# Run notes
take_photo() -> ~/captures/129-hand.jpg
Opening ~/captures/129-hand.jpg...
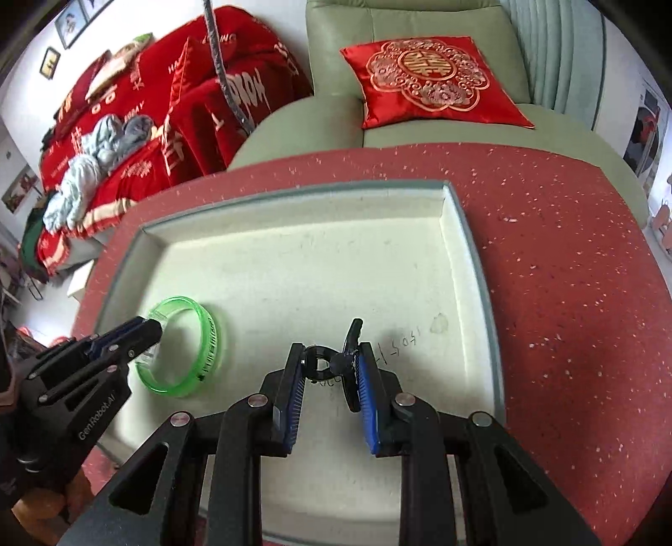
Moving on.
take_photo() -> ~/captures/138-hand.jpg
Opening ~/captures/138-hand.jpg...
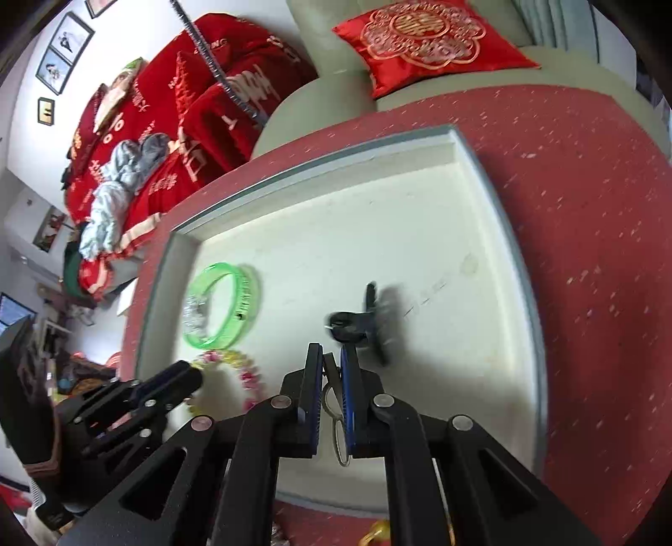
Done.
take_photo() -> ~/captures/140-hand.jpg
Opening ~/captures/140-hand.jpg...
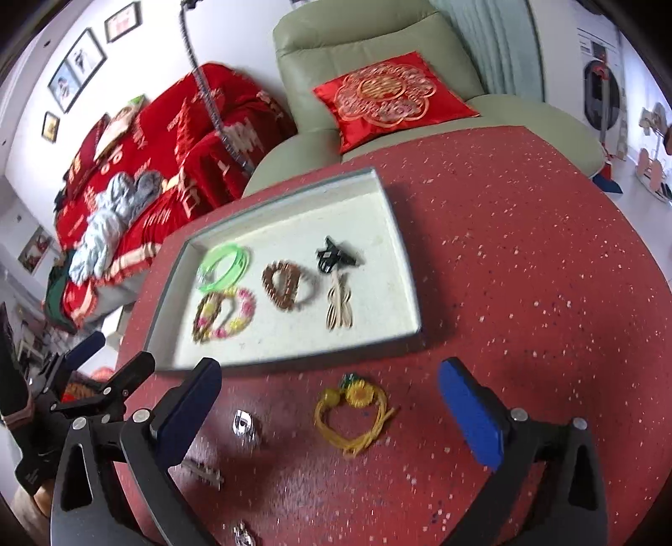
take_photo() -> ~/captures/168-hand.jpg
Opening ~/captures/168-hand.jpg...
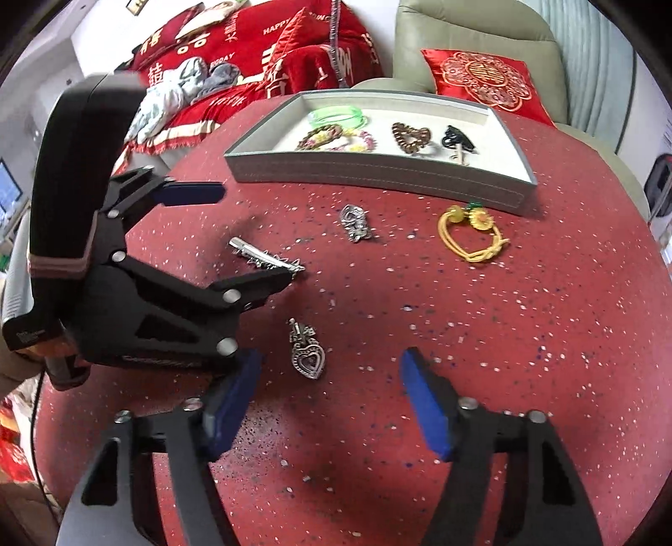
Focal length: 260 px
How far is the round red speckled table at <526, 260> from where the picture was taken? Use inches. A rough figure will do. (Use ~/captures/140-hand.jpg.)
7

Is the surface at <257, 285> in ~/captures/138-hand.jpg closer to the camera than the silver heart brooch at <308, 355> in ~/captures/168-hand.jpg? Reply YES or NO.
NO.

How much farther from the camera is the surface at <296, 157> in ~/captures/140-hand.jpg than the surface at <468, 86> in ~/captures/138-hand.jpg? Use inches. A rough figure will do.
12

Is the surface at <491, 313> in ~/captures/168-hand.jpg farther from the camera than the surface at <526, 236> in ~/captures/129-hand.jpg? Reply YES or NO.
NO.

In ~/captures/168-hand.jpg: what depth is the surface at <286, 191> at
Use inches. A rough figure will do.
9

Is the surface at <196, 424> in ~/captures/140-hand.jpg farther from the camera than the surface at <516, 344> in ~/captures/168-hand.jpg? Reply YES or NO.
NO.

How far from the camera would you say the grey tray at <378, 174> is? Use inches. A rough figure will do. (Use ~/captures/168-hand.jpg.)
8

